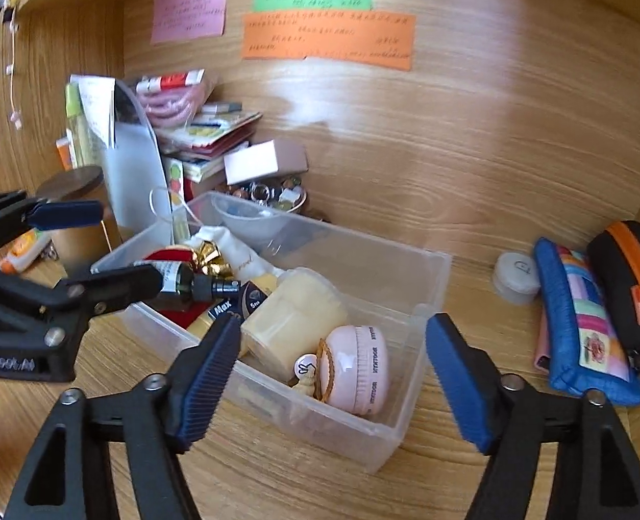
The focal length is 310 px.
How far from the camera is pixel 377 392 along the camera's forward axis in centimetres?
17.3

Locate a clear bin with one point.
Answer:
[403, 416]

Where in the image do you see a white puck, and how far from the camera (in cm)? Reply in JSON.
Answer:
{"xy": [516, 278], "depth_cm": 29.8}

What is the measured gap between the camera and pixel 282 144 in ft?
1.059

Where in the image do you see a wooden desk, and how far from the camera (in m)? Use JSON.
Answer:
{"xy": [515, 187], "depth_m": 0.293}

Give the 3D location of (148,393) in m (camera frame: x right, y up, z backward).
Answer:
(-0.044, -0.035, -0.067)

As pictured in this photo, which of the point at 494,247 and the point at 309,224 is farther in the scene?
the point at 494,247

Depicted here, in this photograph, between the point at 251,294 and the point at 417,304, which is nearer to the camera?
the point at 251,294

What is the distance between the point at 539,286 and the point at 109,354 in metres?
0.441

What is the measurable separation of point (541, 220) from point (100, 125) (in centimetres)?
50.6

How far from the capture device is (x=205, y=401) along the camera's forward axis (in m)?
0.076

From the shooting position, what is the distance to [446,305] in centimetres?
30.5

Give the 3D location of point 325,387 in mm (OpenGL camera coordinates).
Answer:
(3, -78, -182)

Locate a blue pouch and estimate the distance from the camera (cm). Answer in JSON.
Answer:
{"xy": [587, 324], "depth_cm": 19.0}

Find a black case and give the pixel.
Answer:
(635, 278)

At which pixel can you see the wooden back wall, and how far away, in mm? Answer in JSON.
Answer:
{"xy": [490, 130], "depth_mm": 274}

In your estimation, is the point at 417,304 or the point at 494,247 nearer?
the point at 417,304

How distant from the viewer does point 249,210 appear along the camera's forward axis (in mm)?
310

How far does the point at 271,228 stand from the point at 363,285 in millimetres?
105

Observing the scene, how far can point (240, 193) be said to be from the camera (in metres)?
0.339

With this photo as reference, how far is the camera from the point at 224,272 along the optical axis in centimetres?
25.0

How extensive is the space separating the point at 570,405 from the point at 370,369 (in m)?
0.125

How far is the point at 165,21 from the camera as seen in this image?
0.320 m
